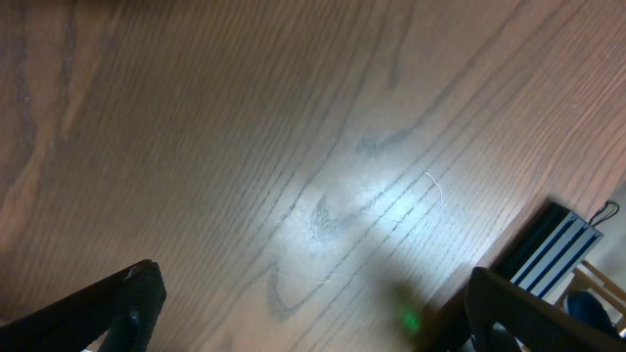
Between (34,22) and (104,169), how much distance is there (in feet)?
0.31

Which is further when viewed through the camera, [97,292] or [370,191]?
[370,191]

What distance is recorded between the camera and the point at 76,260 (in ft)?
0.77

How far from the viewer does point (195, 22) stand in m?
0.20

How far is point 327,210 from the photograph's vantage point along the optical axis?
10.23 inches

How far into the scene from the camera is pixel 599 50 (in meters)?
0.26

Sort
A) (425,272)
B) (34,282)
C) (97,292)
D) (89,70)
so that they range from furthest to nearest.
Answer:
(425,272), (34,282), (89,70), (97,292)

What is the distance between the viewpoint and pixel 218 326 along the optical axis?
27.8 cm

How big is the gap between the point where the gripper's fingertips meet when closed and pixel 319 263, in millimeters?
186

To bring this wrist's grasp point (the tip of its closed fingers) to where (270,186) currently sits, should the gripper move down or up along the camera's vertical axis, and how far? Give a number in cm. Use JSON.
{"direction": "up", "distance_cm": 2.6}

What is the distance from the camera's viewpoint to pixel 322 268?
0.913 feet

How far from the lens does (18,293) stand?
0.23m

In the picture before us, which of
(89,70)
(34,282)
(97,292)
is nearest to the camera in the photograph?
(97,292)

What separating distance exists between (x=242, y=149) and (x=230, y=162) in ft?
0.04

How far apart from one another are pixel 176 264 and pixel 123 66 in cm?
14.9

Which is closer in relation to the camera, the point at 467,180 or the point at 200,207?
the point at 200,207

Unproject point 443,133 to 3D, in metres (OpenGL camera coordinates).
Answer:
(0.108, 0.033, -0.256)

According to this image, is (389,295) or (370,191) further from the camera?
(389,295)

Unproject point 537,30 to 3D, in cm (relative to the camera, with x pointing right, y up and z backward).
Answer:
(17.5, 11.1, -24.2)

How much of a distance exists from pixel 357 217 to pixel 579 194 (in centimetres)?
22.7

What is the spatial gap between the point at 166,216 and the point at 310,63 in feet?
0.50

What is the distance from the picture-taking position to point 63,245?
0.23m

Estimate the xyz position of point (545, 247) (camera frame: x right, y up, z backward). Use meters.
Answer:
(0.226, -0.070, -0.301)

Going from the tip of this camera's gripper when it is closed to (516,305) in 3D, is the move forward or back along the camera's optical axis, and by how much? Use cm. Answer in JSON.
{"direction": "back", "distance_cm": 2.3}

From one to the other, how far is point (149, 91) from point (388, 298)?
270mm

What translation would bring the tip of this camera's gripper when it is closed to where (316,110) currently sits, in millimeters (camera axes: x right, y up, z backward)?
(5, 82, -136)

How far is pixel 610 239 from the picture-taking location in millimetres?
337
